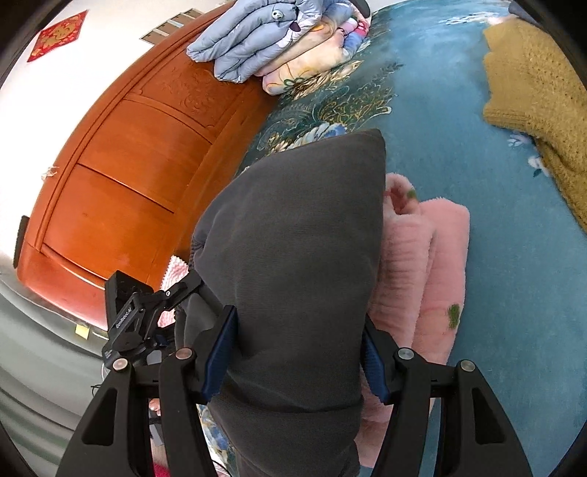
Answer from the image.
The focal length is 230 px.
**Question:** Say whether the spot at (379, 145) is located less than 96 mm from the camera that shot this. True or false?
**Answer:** False

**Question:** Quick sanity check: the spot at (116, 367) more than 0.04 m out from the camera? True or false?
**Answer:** True

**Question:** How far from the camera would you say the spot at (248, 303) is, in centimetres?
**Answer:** 10.6 cm

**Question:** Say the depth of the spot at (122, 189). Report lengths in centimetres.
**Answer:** 47.5 cm

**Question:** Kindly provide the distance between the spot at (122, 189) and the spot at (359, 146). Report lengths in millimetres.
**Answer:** 634 mm

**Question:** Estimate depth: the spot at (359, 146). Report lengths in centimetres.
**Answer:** 11.9 cm

